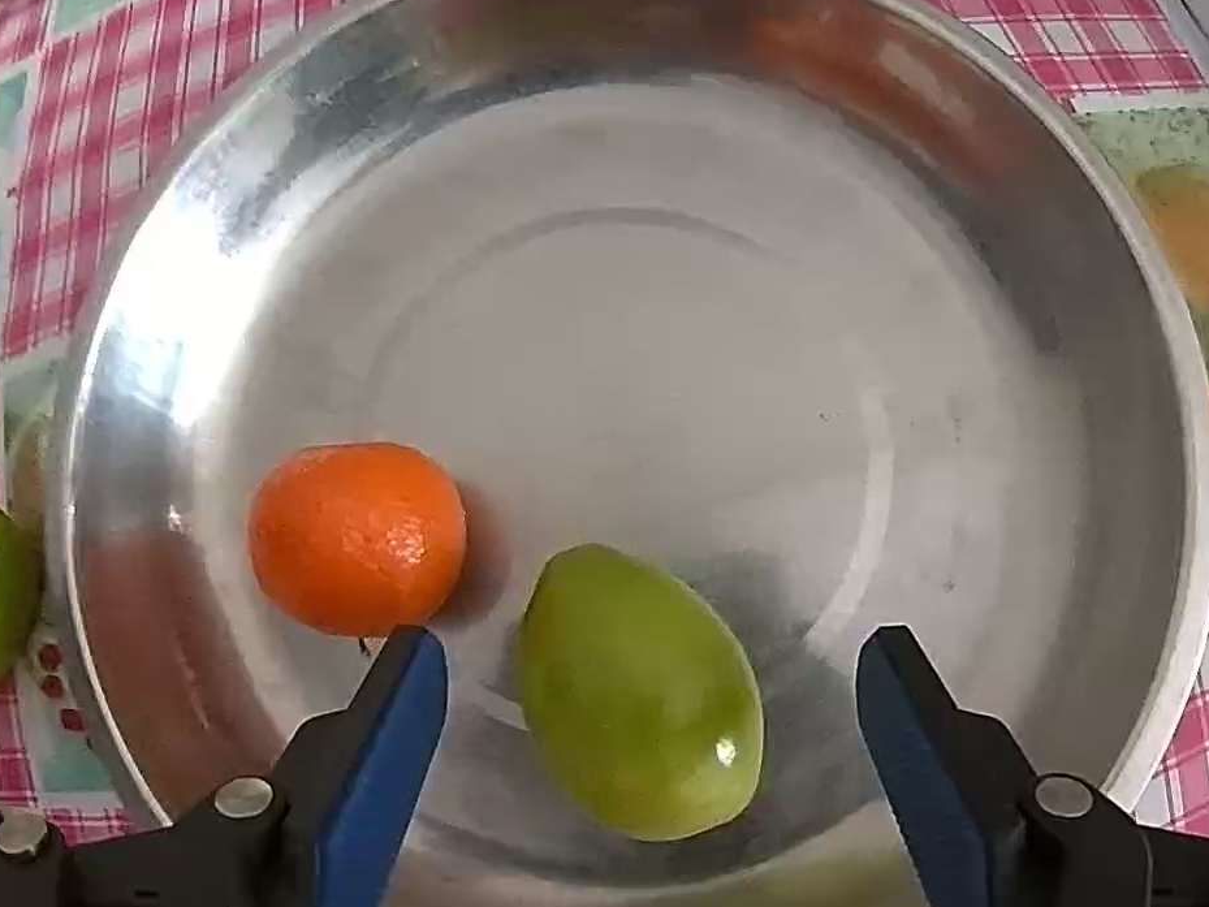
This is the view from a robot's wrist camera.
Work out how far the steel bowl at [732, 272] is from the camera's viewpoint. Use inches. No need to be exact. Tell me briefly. It's about 7 in away.
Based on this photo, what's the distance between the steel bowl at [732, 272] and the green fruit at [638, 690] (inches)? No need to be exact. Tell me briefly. roughly 4 in
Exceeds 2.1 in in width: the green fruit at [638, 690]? No.
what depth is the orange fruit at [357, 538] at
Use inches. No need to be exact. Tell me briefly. 5 in from the camera.
